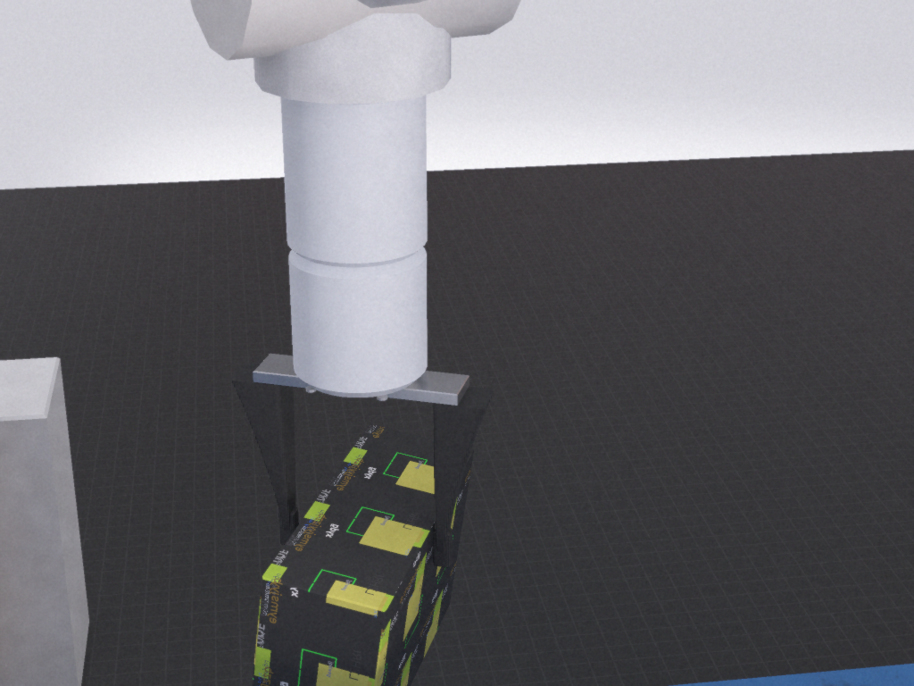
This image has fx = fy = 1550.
I want to know how far the spot at (348, 556) is from the camera.
0.71 m
What's the camera depth reading for the box at (360, 573)?
0.70 m
Depth reading at the spot at (692, 338)?
3.40 m
Checking: how far is the spot at (269, 182) from my camera right now?
4.45 m
which one is more distant the spot at (266, 618) or the spot at (524, 639)
the spot at (524, 639)
